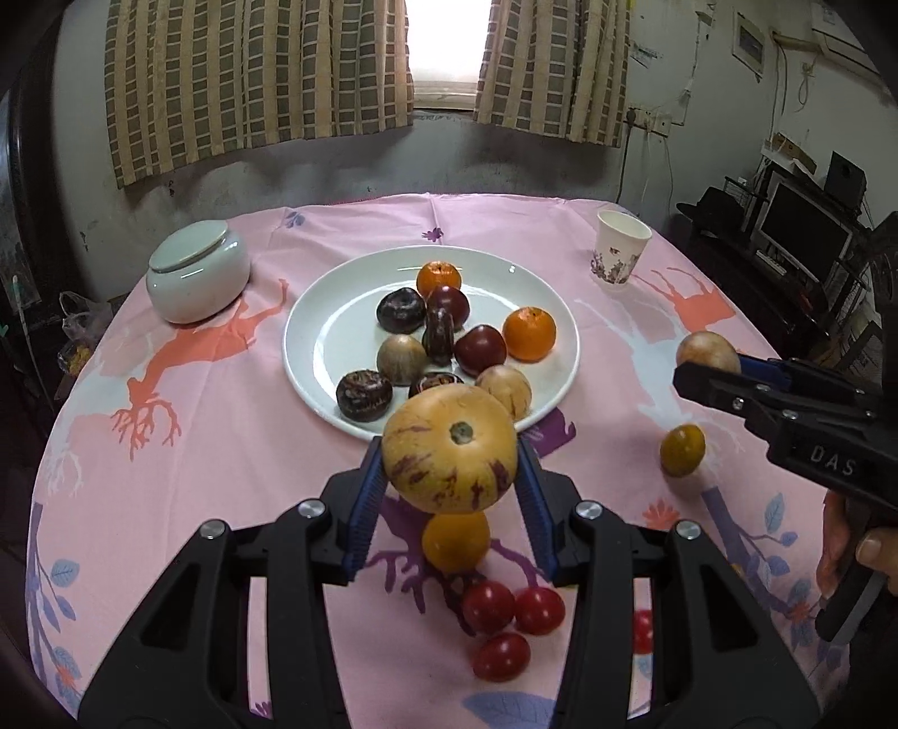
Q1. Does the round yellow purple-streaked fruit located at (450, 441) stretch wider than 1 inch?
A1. yes

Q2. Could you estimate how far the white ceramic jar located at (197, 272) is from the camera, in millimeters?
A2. That's 287 millimeters.

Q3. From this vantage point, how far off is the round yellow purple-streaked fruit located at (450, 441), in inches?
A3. Roughly 4.0 inches from the viewpoint.

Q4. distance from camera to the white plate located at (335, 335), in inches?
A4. Roughly 11.9 inches from the viewpoint.

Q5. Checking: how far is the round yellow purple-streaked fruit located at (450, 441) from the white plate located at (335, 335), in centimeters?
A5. roughly 23.1 centimeters

